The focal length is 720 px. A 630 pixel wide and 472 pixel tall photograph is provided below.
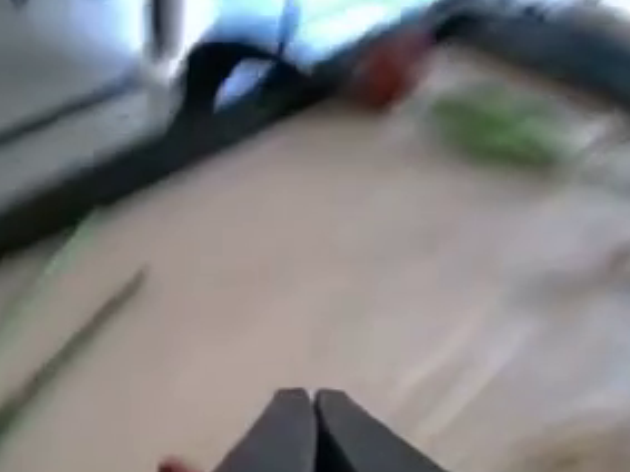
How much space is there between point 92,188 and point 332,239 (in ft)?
0.376

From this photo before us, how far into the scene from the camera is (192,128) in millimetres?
381

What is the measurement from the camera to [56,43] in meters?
2.198

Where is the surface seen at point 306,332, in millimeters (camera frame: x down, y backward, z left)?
(39, -289, 4)

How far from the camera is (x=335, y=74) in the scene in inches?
17.37

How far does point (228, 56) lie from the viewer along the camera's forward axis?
420 mm

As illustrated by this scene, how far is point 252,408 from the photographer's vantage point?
0.835 ft

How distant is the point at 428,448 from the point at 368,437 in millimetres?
175

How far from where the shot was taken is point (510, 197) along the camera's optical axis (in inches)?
15.16

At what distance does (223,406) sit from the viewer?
25.2 cm

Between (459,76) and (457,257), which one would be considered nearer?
(457,257)

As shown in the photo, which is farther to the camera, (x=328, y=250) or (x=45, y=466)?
(x=328, y=250)

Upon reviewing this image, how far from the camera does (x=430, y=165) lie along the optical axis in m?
0.399

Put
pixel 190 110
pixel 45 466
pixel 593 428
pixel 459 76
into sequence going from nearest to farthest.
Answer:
1. pixel 45 466
2. pixel 593 428
3. pixel 190 110
4. pixel 459 76

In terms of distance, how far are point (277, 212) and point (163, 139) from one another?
0.073 meters

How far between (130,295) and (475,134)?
226 millimetres

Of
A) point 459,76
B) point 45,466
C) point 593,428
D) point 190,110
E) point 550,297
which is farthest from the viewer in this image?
point 459,76

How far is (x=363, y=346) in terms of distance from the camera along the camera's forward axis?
28.8 cm

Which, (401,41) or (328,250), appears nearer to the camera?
(328,250)

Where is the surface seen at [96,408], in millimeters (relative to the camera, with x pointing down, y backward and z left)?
(60, -241, 76)

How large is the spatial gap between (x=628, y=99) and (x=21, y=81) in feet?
6.061

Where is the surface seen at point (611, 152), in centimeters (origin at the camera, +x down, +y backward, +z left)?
(-4.4, -42.4, -16.1)

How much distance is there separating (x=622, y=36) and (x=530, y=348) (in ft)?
1.051
